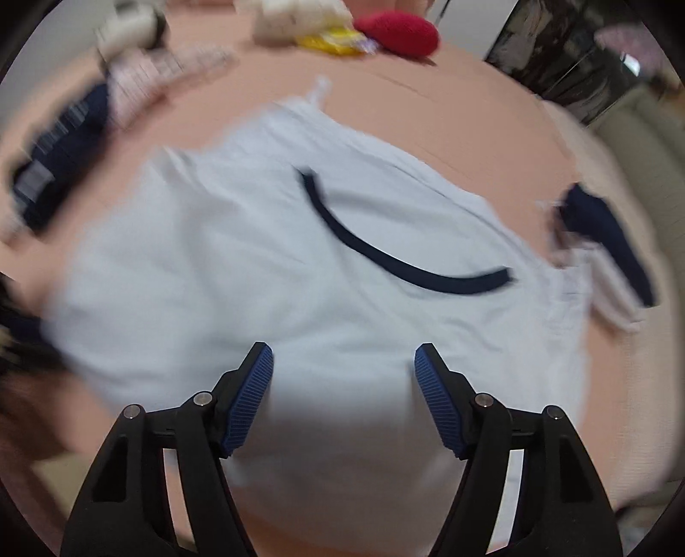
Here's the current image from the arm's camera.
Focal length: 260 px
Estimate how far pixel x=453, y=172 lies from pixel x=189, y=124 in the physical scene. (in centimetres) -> 28.0 centimetres
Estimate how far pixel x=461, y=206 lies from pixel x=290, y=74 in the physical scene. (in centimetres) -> 28.6 centimetres
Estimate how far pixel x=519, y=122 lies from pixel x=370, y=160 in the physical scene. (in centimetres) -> 52.5 centimetres
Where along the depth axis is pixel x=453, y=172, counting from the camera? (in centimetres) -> 25.0 centimetres
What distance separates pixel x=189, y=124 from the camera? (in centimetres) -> 19.9 centimetres
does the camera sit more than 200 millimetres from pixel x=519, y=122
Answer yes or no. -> Yes
